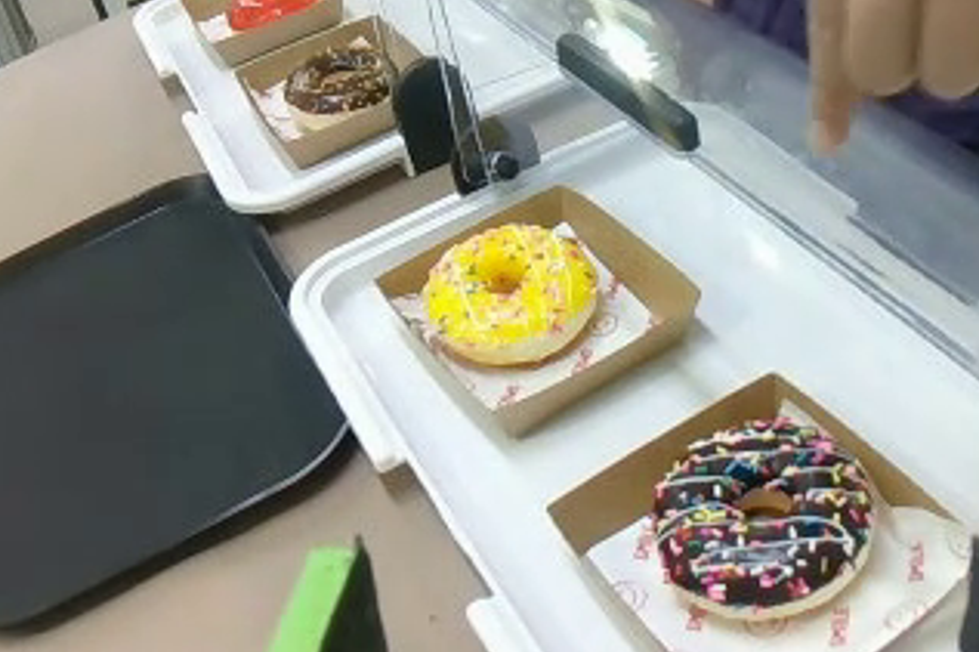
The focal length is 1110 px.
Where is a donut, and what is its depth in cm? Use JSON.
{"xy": [767, 511], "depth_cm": 44.3}
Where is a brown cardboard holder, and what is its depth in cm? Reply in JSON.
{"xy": [622, 254], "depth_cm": 62.6}
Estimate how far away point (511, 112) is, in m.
0.699
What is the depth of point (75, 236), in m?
0.754
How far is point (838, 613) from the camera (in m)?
0.438
